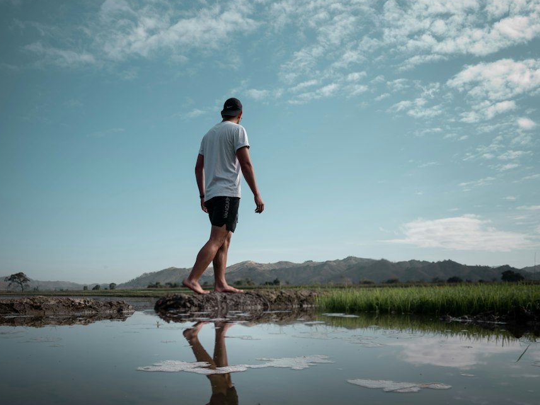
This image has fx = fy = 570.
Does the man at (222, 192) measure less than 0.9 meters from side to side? Yes.
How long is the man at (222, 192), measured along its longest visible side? 1.7 meters.
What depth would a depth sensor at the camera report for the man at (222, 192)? 4.8 meters.
